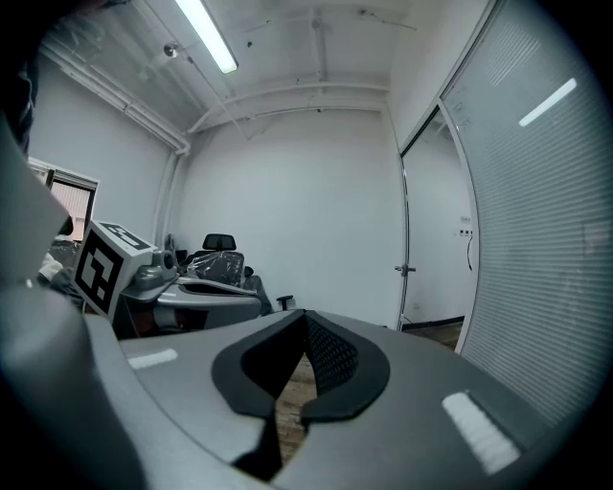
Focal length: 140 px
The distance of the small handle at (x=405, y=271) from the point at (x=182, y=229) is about 2.80 m.
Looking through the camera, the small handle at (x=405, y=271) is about 0.73 m away.
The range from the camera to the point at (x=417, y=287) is 1.15 m.
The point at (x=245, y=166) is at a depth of 1.77 m.
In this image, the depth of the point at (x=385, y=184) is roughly 1.51 m.
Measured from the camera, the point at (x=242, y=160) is 1.79 m away.
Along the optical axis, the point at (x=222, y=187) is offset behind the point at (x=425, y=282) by 0.77 m.
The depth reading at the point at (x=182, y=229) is 1.85 m.
